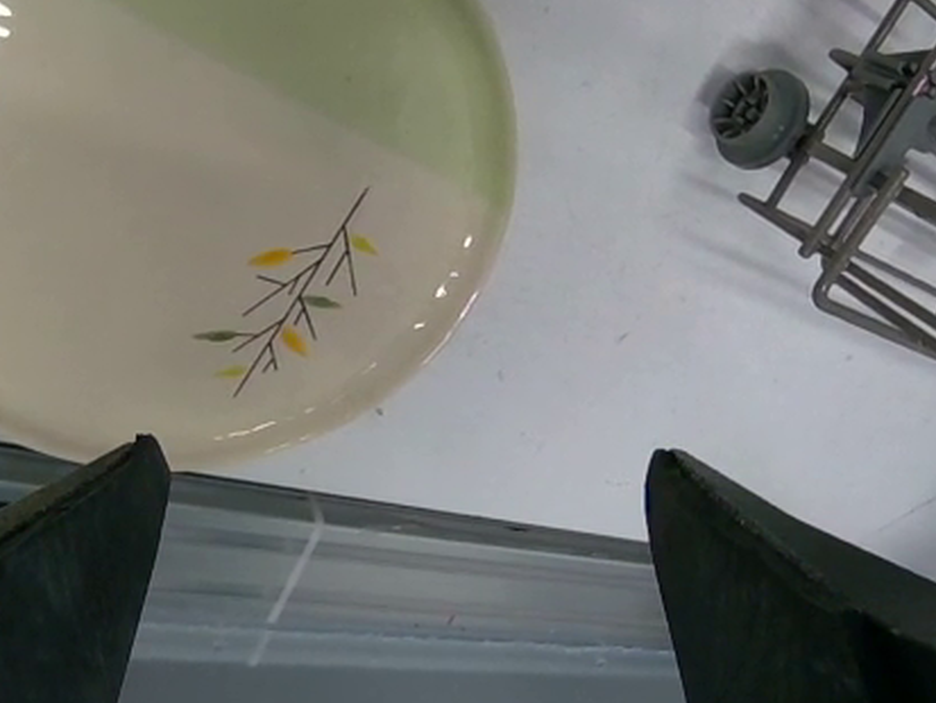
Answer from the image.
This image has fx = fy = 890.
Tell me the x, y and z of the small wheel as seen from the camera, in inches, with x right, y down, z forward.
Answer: (4.4, -3.4, 12.0)
